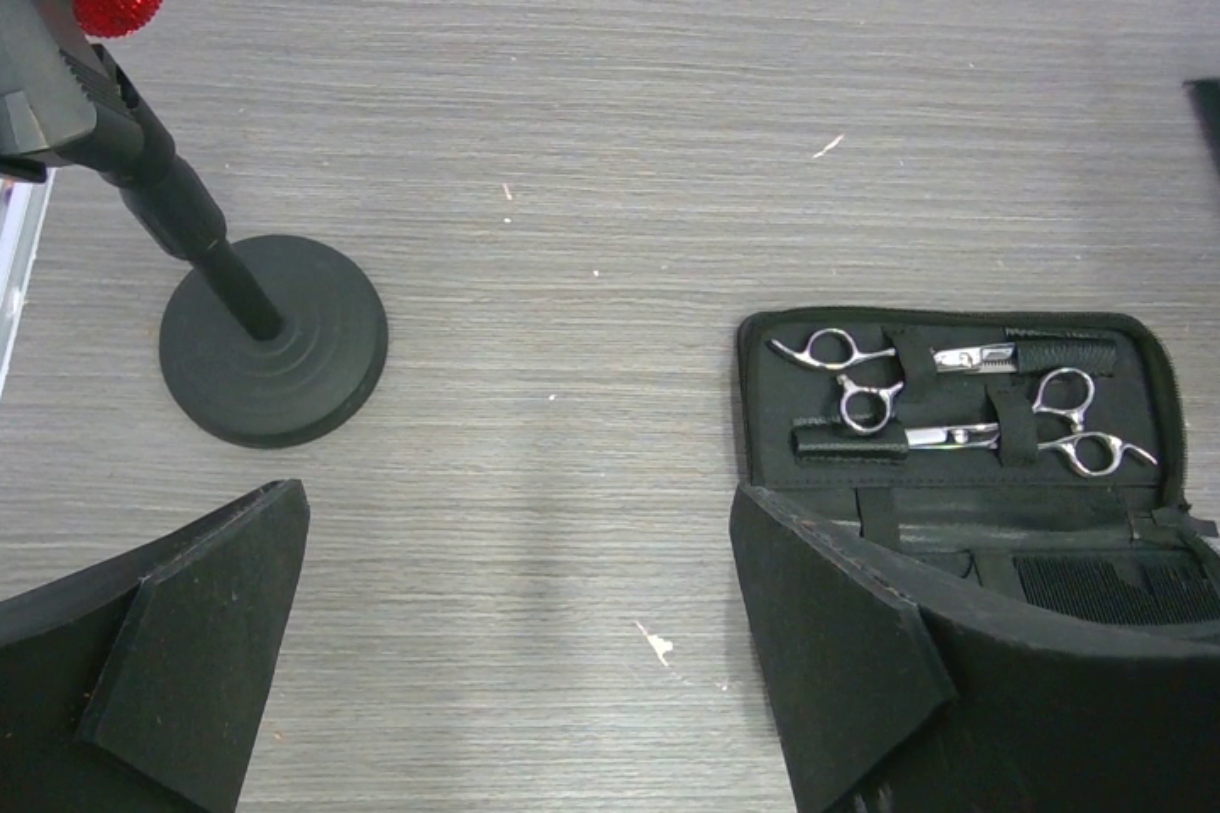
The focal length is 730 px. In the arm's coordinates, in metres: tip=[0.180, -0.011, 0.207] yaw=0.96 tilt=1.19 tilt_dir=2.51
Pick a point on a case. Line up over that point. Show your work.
Case: at (997, 602)
Spot straight below the gripper: (503, 580)
Error right in the image ≈ 0.055 m
Error up in the image ≈ -0.024 m
Image right, in the arm's axes = (cos(yaw), sin(yaw)) = (cos(0.96), sin(0.96)) = (0.574, 0.819)
Image up, in the arm's axes = (-sin(yaw), cos(yaw)) = (-0.819, 0.574)
Move = error right × image right + error up × image up = 0.055 × (0.574, 0.819) + (-0.024) × (-0.819, 0.574) = (0.051, 0.031) m
Goal = tip + move = (0.180, -0.011) + (0.051, 0.031) = (0.231, 0.020) m
Length of the move = √(0.051² + 0.031²) = 0.060 m
Lined up already (within 0.02 m)? 0.060 ≥ 0.02, so no
